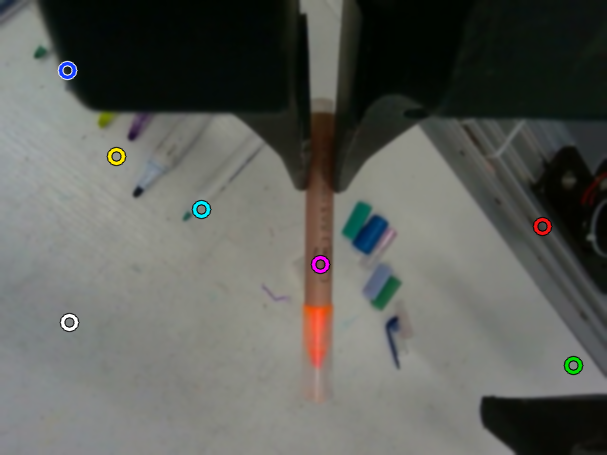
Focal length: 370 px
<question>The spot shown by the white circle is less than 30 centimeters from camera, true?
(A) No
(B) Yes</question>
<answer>(B)</answer>
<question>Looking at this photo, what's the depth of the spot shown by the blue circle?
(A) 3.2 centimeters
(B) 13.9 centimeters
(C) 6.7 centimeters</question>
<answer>(A)</answer>
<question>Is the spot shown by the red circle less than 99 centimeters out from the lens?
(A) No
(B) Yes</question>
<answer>(B)</answer>
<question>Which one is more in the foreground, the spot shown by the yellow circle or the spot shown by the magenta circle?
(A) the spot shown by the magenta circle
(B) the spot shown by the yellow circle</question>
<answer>(A)</answer>
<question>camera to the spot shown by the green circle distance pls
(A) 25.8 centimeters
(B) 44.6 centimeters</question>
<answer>(B)</answer>
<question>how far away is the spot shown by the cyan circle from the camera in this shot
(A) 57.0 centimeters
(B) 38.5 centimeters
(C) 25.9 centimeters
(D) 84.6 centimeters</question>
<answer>(C)</answer>
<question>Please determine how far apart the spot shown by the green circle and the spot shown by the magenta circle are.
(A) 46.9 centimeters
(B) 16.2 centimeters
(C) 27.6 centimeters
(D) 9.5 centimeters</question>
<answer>(A)</answer>
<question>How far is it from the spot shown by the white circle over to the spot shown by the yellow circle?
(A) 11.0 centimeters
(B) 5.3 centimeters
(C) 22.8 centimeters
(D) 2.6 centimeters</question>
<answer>(A)</answer>
